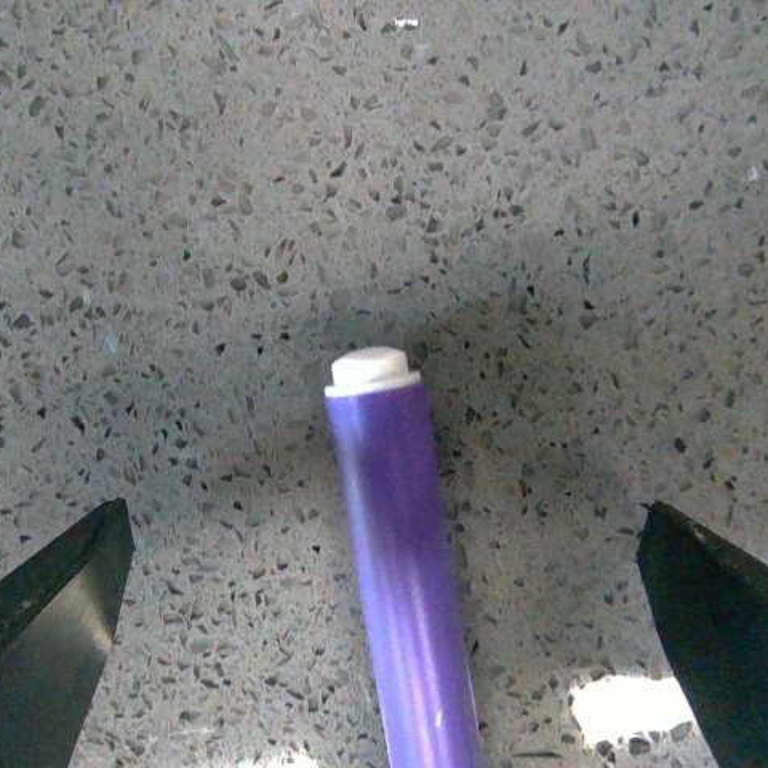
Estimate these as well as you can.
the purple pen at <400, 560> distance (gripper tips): 7 millimetres.
